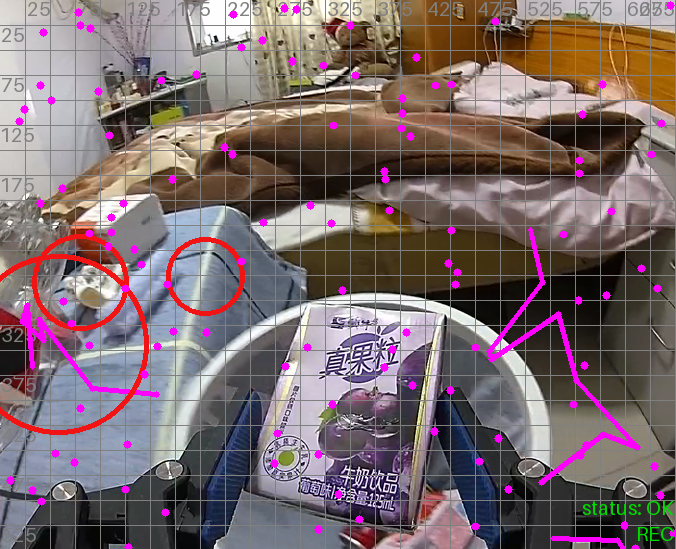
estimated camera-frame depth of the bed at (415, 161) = 64 centimetres
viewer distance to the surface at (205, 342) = 32 centimetres
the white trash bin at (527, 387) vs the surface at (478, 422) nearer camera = the surface at (478, 422)
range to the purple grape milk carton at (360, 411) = 10 centimetres
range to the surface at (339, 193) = 74 centimetres
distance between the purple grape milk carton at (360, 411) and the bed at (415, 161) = 60 centimetres
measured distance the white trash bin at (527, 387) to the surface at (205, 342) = 26 centimetres
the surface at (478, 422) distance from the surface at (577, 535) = 4 centimetres
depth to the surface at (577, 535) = 6 centimetres
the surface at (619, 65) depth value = 83 centimetres
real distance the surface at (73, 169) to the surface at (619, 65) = 274 centimetres
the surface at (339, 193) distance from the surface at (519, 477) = 70 centimetres
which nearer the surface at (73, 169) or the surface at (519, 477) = the surface at (519, 477)
